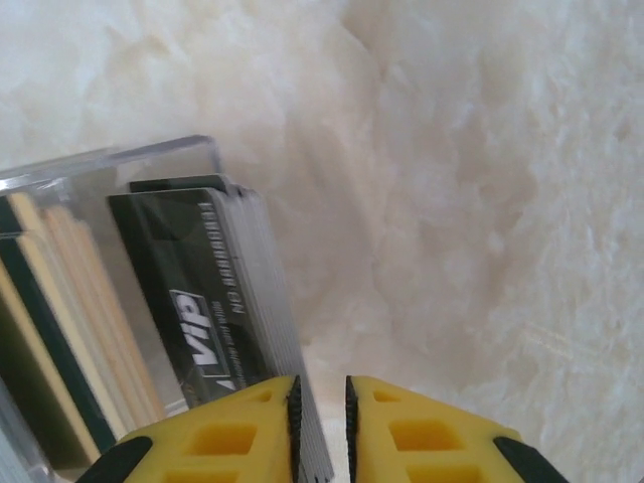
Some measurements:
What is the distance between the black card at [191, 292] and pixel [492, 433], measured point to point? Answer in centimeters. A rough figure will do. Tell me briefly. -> Somewhere around 7 cm.
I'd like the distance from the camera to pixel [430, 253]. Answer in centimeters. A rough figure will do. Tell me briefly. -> 21 cm.
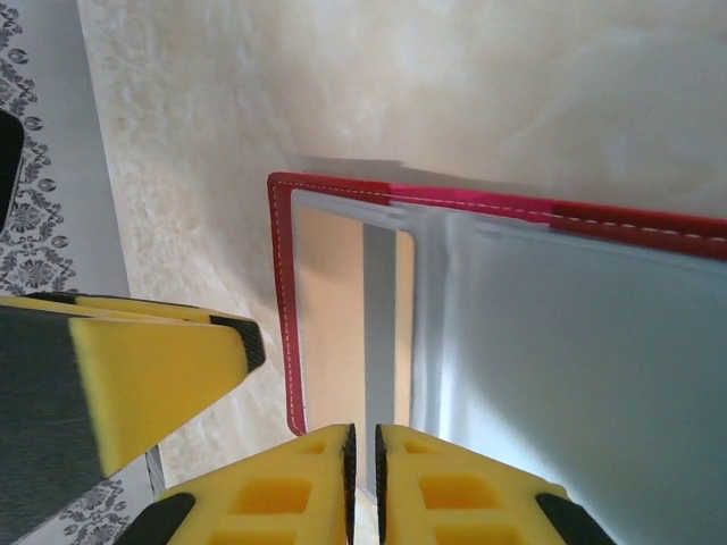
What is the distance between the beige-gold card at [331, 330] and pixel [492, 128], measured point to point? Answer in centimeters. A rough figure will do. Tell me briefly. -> Somewhere around 9 cm.
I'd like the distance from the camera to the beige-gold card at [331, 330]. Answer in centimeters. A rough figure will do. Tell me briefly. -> 16 cm.
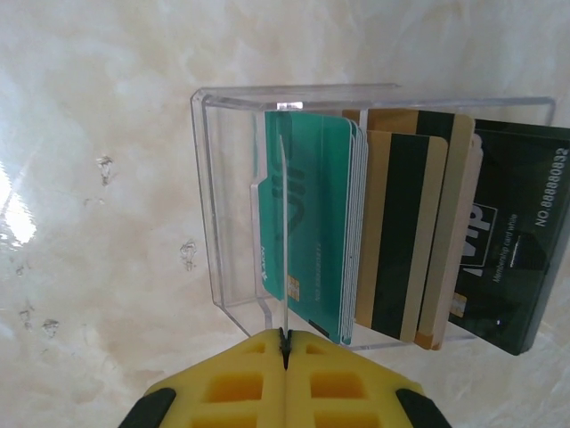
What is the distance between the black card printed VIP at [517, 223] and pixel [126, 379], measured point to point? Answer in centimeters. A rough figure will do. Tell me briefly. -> Somewhere around 20 cm.
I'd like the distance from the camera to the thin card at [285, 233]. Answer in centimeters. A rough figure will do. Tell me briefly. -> 14 cm.
